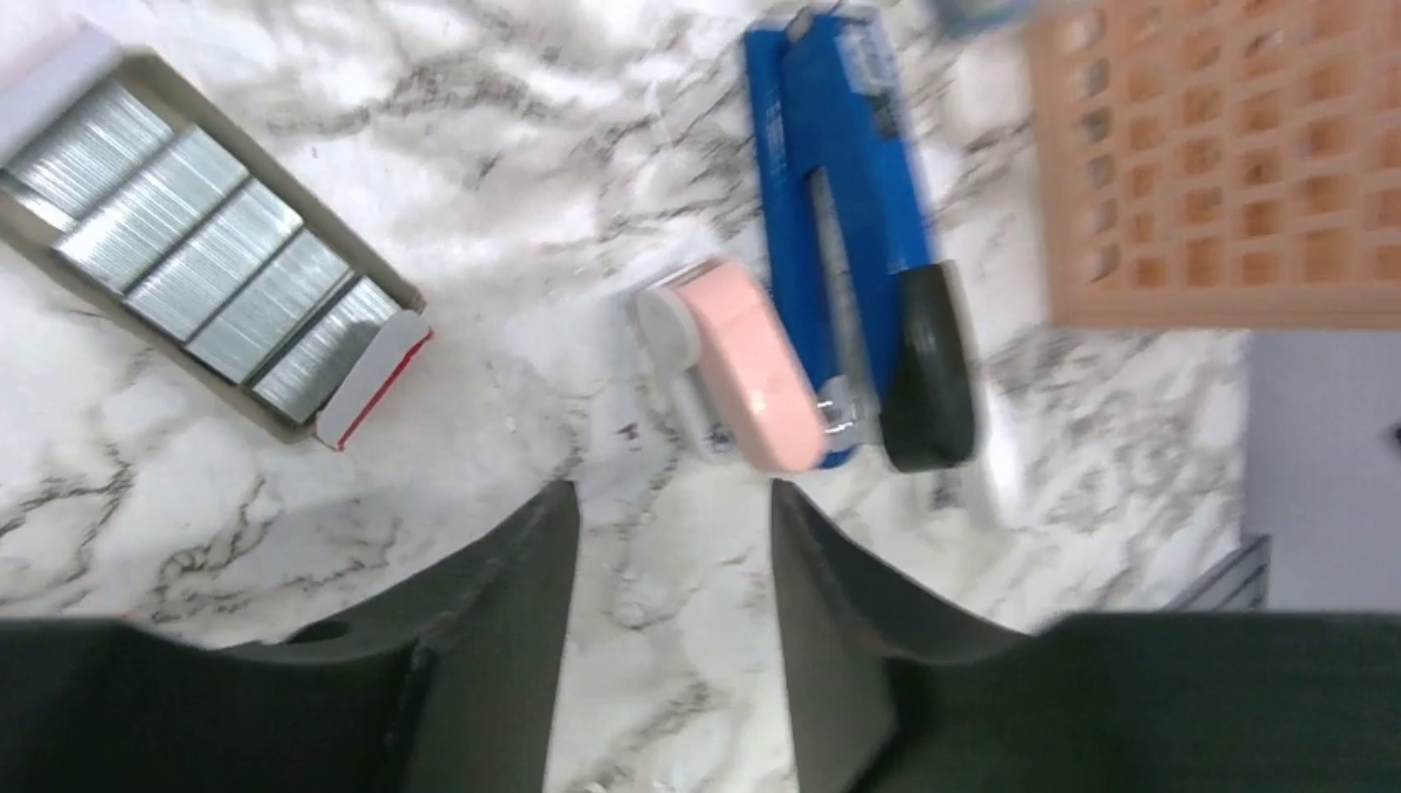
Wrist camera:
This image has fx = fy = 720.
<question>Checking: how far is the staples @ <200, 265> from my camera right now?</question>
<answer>5.6 inches.</answer>
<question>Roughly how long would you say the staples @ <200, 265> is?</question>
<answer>I'd guess 1.4 inches.</answer>
